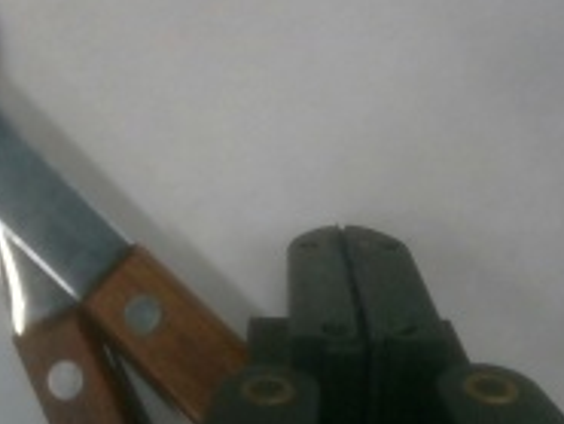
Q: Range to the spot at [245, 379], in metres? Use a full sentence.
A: The camera sees the spot at [245, 379] at a depth of 0.071 metres.
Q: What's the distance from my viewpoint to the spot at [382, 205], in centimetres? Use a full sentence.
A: Along the camera's viewing axis, the spot at [382, 205] is 11.4 centimetres out.
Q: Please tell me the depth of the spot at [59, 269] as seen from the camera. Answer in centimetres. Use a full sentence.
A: The depth of the spot at [59, 269] is 8.9 centimetres.
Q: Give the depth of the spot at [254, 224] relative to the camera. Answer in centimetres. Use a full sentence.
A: Along the camera's viewing axis, the spot at [254, 224] is 11.5 centimetres out.
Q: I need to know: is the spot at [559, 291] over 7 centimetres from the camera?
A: yes
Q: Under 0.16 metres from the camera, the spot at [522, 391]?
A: yes
